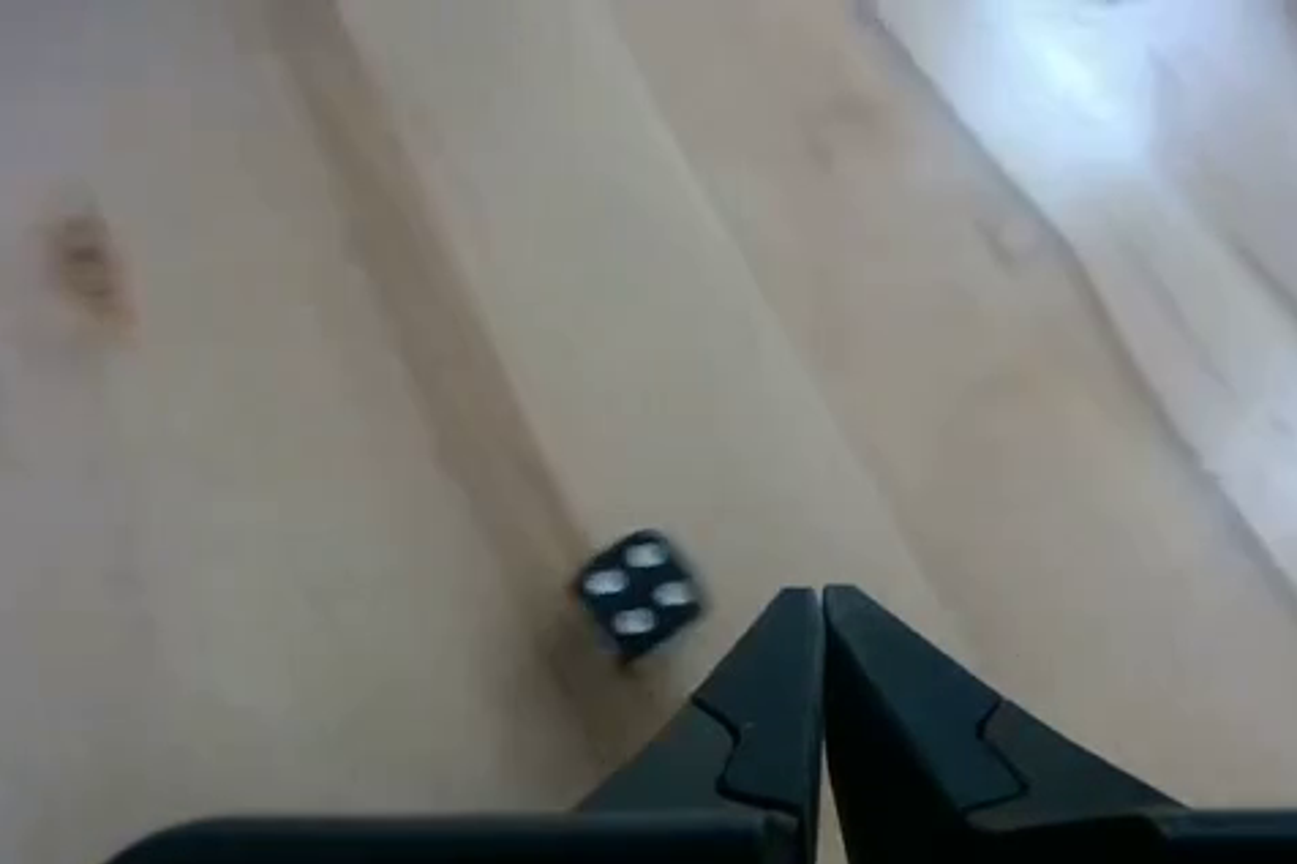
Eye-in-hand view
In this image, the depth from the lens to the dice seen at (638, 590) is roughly 5 inches.
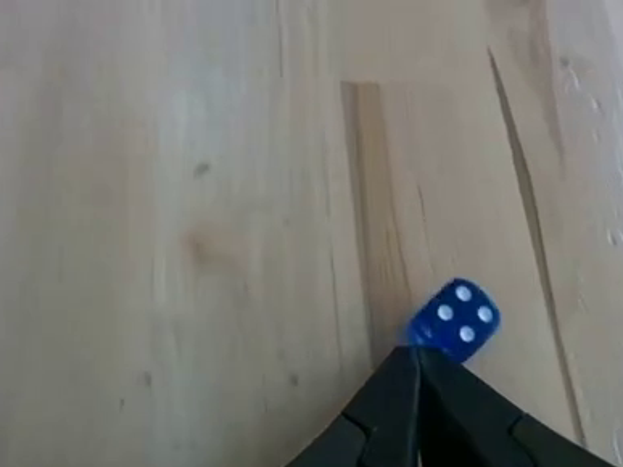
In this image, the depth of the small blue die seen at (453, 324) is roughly 4 inches.
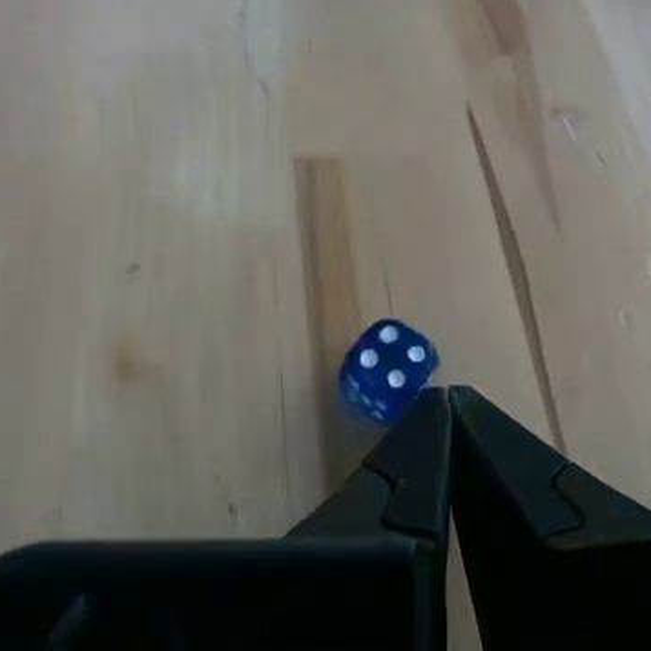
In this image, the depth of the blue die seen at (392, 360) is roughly 4 inches.
